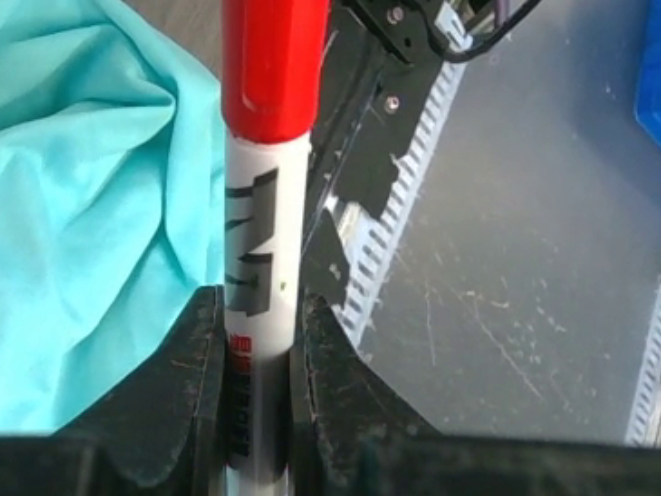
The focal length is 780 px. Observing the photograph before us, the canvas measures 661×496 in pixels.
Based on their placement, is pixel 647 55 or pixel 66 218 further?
pixel 647 55

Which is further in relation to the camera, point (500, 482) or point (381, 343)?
point (381, 343)

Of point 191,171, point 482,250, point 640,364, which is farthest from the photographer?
point 640,364

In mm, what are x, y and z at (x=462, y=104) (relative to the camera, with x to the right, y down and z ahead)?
(90, -99, 543)

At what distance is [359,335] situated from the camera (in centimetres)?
46.1

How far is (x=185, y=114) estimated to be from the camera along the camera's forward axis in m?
0.312

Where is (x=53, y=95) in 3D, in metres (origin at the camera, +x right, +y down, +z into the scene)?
(-0.113, -0.062, 0.308)

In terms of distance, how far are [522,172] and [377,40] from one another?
17.7 cm

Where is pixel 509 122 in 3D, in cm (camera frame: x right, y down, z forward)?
(13.0, -9.3, 58.4)

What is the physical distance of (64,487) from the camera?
0.107 ft

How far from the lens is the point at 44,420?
28.6cm

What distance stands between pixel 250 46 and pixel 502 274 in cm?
50.7

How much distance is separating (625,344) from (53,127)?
1.851 feet

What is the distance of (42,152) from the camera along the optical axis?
0.936ft

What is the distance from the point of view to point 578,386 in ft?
2.100

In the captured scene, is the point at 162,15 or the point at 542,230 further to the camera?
the point at 542,230

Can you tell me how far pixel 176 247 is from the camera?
32.9 cm

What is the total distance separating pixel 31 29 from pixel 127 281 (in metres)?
0.108

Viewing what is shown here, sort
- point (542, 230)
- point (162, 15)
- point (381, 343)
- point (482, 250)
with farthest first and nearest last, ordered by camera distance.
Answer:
point (542, 230) → point (482, 250) → point (381, 343) → point (162, 15)

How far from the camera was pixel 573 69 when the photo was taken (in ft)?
2.146

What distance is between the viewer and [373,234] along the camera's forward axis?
1.550 feet

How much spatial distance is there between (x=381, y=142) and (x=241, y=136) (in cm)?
39.6

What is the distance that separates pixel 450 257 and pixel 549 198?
137 millimetres
